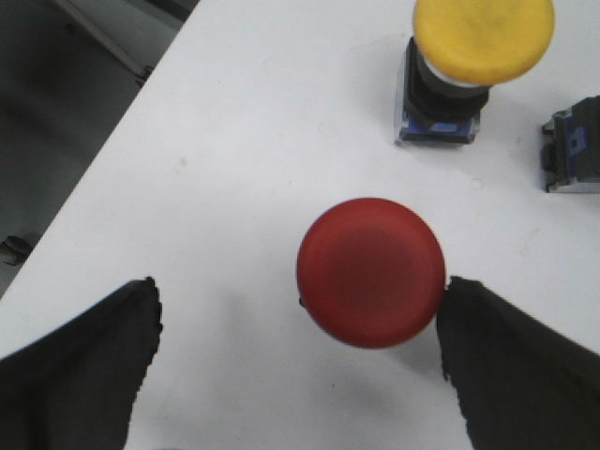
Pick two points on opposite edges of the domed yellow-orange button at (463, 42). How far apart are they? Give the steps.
True span: about 3.5 cm
Edge pixels: (416, 42), (549, 42)
Apparent span = 549 - 416 = 133 px
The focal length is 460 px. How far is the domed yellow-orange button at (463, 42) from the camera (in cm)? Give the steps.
Depth = focal length * true span / apparent span = 460 * 3.5 / 133 = 12.1 cm
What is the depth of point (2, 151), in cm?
100.2
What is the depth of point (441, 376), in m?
0.184
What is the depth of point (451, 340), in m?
0.109
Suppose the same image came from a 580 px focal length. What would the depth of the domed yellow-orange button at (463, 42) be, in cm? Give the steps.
Depth = focal length * true span / apparent span = 580 * 3.5 / 133 = 15.3 cm
